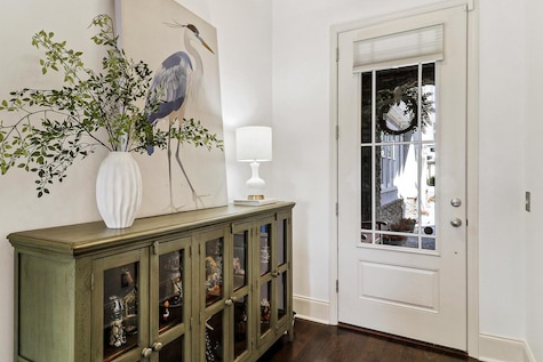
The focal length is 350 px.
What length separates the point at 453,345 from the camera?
8.43ft

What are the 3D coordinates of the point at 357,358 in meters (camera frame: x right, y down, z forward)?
(0.57, 1.20, 2.44)

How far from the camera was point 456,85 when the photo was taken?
2.53 m

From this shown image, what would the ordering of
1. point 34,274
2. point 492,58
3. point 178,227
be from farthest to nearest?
point 492,58 → point 178,227 → point 34,274

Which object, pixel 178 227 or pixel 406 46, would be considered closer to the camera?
pixel 178 227

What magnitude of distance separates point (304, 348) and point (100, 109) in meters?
2.10

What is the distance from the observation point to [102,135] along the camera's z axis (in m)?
1.62

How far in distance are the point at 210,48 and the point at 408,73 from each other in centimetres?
148

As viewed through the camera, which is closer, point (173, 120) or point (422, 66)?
point (173, 120)

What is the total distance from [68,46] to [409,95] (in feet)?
7.43

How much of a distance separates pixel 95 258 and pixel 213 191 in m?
1.13

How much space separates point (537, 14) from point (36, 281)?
9.19ft

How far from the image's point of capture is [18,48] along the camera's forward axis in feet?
4.27

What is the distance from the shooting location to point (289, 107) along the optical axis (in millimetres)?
3143

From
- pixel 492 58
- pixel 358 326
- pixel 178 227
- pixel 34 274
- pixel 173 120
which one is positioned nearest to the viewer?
pixel 34 274

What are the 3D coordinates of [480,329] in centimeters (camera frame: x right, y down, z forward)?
(141, 101, 249)

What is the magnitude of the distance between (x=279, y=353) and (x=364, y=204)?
1274mm

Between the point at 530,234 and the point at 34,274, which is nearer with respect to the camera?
the point at 34,274

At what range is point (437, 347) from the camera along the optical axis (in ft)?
8.54

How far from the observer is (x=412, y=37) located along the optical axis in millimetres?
2658

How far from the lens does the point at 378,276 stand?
2.81m

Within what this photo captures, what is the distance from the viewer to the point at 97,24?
5.03 feet

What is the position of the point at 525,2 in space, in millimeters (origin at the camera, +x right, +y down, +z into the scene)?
(1625, -1149, 2333)
